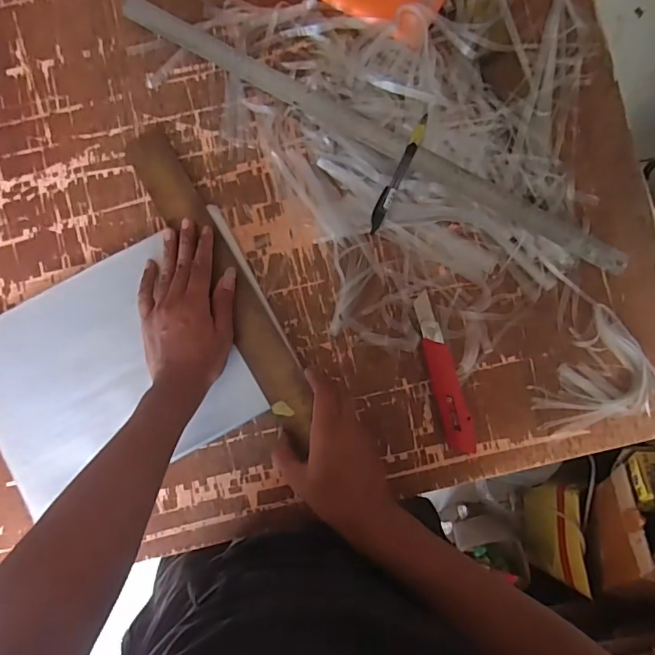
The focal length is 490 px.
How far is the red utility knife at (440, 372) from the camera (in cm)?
52.6
